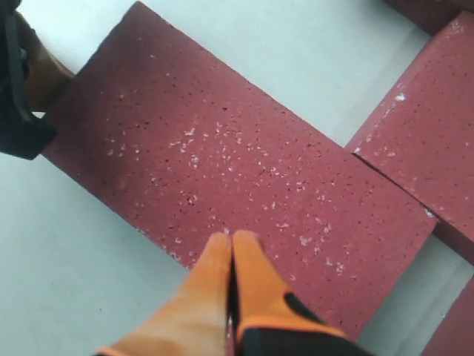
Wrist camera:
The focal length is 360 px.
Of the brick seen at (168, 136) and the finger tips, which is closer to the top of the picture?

The brick seen at (168, 136) is nearer the top of the picture than the finger tips.

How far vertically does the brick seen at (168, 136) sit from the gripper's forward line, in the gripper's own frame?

Move 0.7 centimetres up.

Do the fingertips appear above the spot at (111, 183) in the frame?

No.

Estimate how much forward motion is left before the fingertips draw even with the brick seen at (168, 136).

12.0 centimetres forward.

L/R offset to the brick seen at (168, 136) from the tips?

Around 4.1 centimetres to the left.

